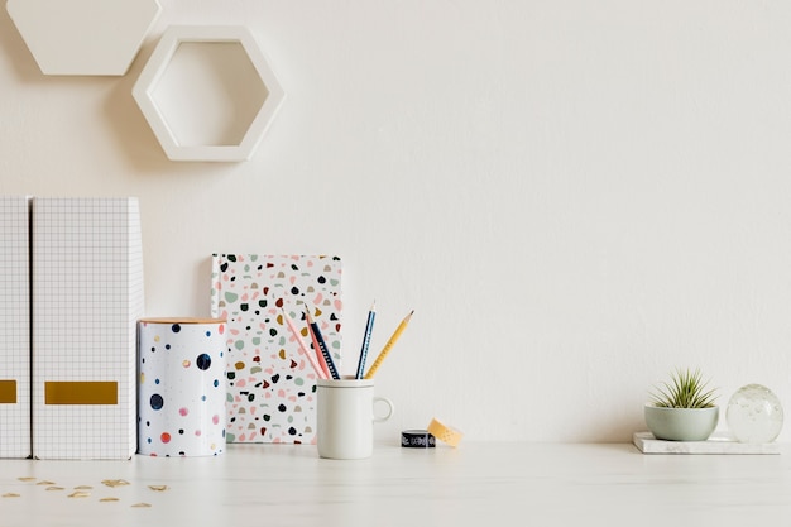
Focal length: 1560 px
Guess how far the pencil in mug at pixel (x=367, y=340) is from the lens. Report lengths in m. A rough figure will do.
1.82 metres
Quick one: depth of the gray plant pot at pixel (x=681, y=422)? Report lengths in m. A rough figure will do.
1.82 metres
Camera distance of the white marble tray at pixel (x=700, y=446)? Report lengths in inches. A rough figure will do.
72 inches
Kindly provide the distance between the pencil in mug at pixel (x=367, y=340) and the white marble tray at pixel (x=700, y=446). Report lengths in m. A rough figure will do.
0.41 metres
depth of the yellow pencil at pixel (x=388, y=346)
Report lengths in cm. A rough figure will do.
183 centimetres
